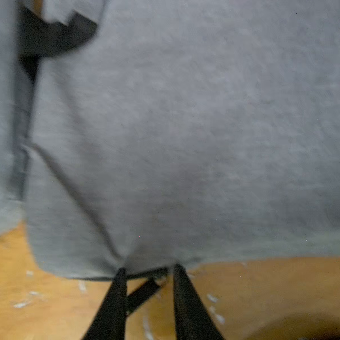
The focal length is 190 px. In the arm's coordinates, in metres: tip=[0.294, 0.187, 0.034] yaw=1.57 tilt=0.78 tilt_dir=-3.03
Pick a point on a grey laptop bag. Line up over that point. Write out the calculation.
Grey laptop bag: at (224, 132)
Spot straight below the gripper: (145, 274)
Offset right in the picture ~ 0.044 m
Offset up in the picture ~ 0.069 m
Picture right, in the arm's axes = (cos(yaw), sin(yaw)) = (cos(1.57), sin(1.57)) = (0.001, 1.000)
Picture up, in the arm's axes = (-sin(yaw), cos(yaw)) = (-1.000, 0.001)
Move = offset right * picture right + offset up * picture up = 0.044 * (0.001, 1.000) + 0.069 * (-1.000, 0.001) = (-0.069, 0.044) m
New position = tip + move = (0.294, 0.187) + (-0.069, 0.044) = (0.225, 0.231) m
Length of the move = sqrt((-0.069)**2 + 0.044**2) = 0.082 m
Lined up before the move (within 0.02 m)? 0.082 >= 0.02, so no
